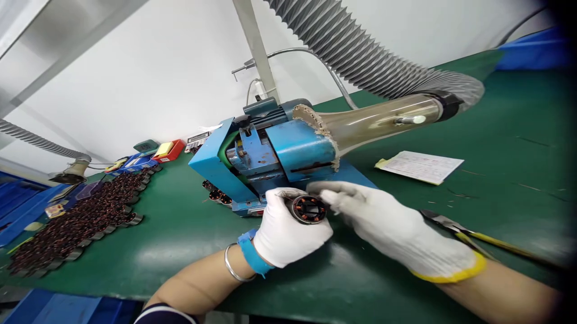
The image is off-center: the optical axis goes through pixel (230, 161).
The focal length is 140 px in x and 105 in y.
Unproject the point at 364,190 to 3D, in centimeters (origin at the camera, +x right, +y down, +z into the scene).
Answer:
(17.1, 4.9, 18.1)

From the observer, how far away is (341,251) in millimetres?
317

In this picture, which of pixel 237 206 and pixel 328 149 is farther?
pixel 237 206

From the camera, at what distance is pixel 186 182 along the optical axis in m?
0.612

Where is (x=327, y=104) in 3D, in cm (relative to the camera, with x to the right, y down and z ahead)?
(43.9, -34.7, 64.9)

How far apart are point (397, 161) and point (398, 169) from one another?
0.122 ft

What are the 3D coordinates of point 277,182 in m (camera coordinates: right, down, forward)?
(0.087, 0.052, 0.266)

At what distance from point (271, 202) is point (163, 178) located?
65.6 centimetres

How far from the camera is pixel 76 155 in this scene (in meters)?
0.963

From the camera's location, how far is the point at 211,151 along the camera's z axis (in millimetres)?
226

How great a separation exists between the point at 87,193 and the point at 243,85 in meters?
1.143

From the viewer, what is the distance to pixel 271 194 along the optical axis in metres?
0.197

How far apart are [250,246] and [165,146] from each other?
33.82 inches

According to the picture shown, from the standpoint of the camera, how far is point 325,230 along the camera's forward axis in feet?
0.575

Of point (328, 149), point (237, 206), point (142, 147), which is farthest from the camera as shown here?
point (142, 147)

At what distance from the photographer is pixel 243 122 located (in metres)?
0.303

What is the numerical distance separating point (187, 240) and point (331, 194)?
0.375 meters

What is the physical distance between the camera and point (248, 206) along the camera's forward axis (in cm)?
31.2

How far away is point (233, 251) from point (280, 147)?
222 mm

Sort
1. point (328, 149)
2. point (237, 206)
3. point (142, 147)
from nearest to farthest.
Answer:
point (328, 149) < point (237, 206) < point (142, 147)

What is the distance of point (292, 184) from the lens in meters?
0.269

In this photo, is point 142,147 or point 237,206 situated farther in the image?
point 142,147
